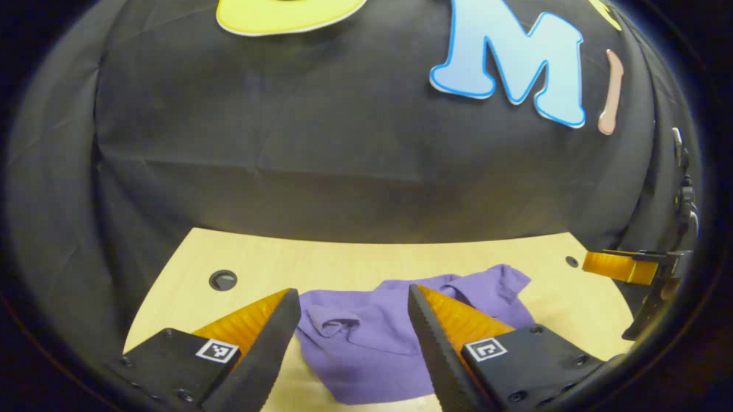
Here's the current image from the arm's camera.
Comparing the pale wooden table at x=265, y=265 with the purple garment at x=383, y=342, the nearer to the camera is the purple garment.
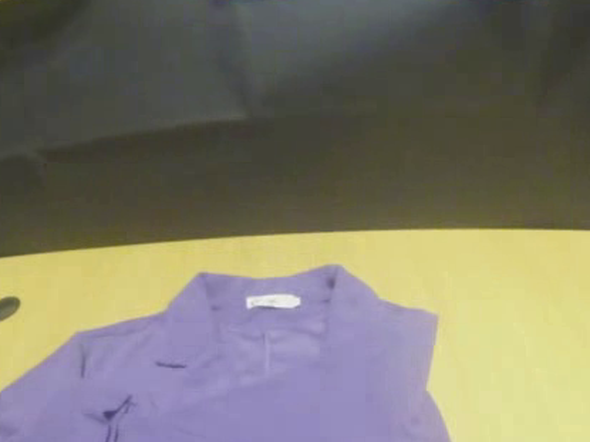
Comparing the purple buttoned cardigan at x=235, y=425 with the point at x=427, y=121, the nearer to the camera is the purple buttoned cardigan at x=235, y=425.
